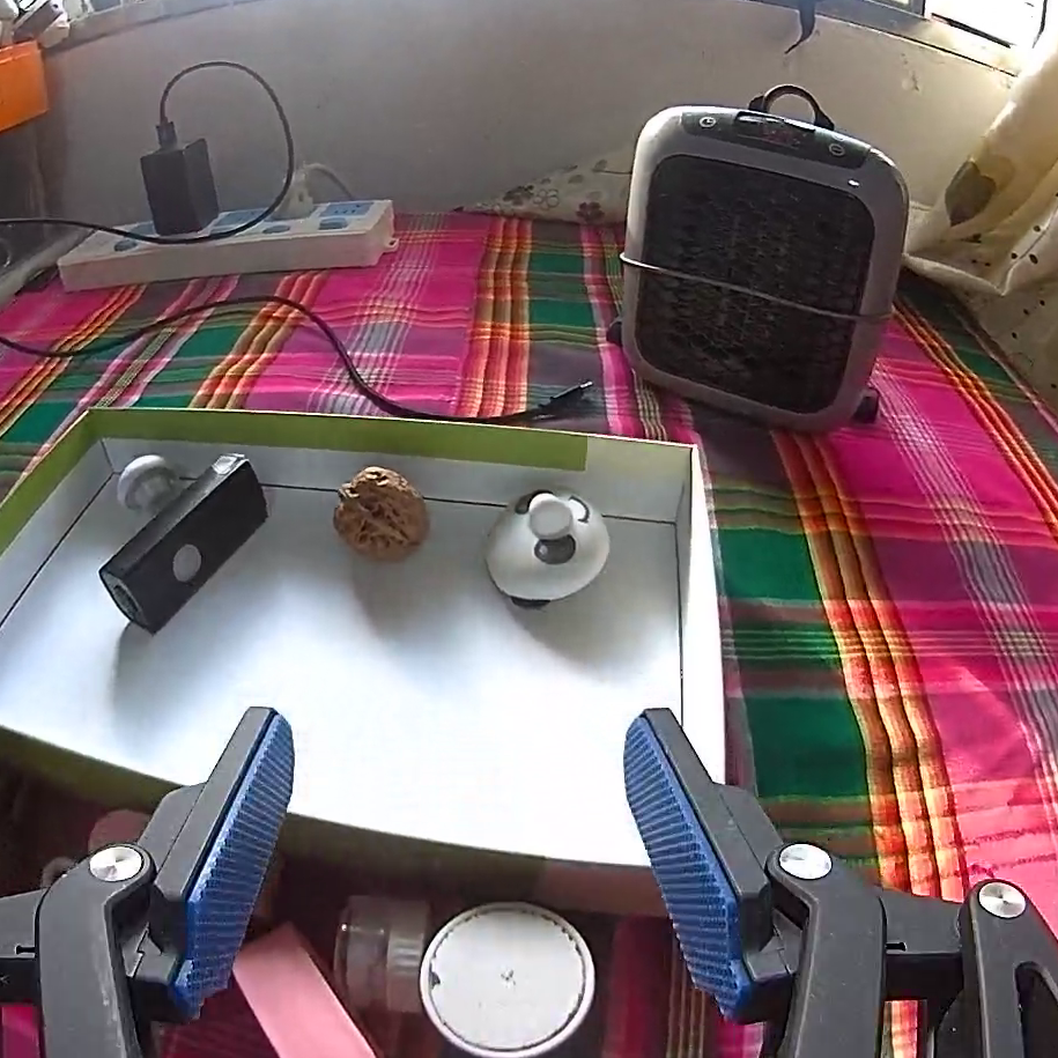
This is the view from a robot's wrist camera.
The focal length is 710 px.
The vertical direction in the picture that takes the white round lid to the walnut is up.
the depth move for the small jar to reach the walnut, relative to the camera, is farther
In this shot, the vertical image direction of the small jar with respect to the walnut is down.
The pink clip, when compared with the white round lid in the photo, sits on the left.
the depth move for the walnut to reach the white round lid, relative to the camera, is closer
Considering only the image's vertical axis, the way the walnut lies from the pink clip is up.
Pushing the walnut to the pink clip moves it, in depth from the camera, closer
